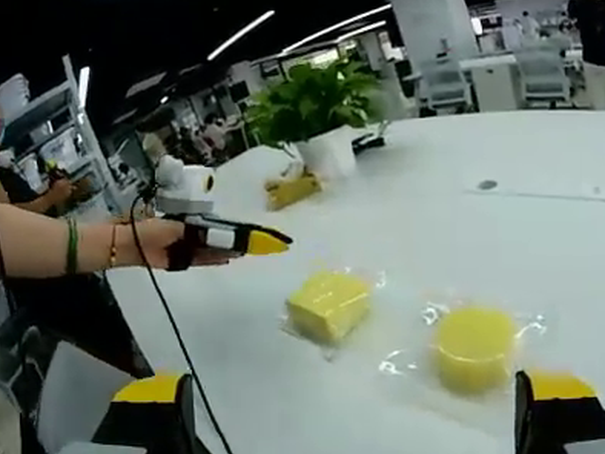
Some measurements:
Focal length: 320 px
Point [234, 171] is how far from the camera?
Approximately 161.9 centimetres.

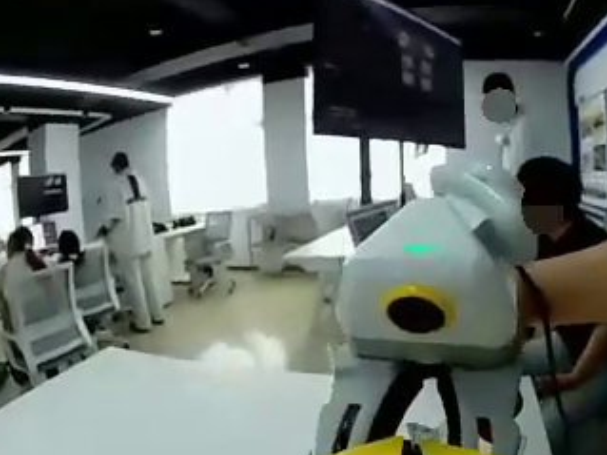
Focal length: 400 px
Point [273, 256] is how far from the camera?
Approximately 498.1 centimetres.

